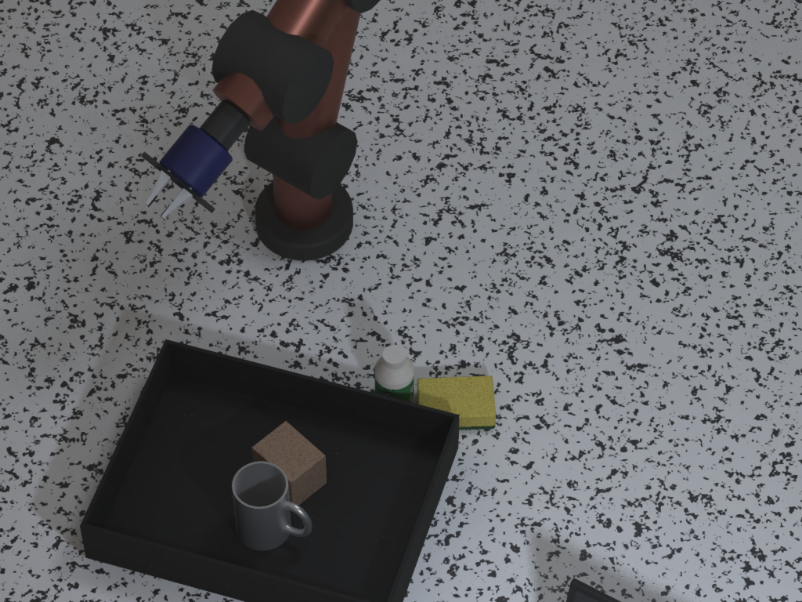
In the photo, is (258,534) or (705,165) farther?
(705,165)

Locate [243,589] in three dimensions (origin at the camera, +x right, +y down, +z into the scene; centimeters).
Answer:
(-19.5, 35.6, 310.5)

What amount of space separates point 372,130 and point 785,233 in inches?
23.78

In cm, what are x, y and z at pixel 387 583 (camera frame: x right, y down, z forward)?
(-1.7, 35.3, 314.0)

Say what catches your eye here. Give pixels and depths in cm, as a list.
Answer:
- mug (265, 506): 309.3 cm
- sponge (461, 399): 327.4 cm

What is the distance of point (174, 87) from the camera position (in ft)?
11.96

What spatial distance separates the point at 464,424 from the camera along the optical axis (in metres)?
3.27

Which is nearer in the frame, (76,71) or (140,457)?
(140,457)

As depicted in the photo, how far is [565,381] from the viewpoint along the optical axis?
333.1 centimetres

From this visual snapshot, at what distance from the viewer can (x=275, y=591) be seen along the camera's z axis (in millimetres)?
3083

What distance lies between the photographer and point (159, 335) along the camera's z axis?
11.074ft

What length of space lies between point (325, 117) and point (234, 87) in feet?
0.76

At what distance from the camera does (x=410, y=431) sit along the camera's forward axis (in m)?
3.26

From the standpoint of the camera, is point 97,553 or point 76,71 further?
point 76,71

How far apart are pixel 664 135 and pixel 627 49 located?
0.566ft

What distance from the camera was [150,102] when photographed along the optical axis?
11.904 ft

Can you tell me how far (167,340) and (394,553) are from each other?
1.358 ft

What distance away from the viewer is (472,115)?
11.854 ft
